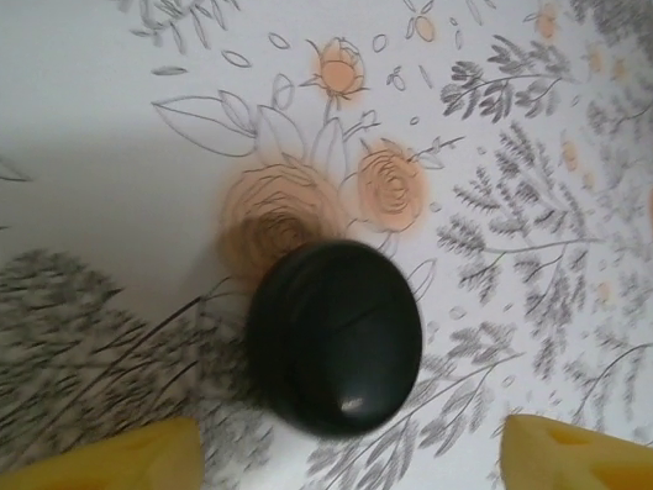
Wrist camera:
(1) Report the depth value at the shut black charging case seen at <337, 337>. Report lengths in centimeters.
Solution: About 10.5 cm
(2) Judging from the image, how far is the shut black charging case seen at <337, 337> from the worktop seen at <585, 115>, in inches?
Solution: About 8.0 in
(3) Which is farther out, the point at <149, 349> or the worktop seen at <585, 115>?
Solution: The worktop seen at <585, 115>
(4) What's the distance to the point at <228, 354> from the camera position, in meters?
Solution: About 0.114 m
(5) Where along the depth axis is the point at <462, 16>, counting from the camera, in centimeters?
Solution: About 18.8 cm
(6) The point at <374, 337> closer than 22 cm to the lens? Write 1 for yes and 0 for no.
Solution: 1
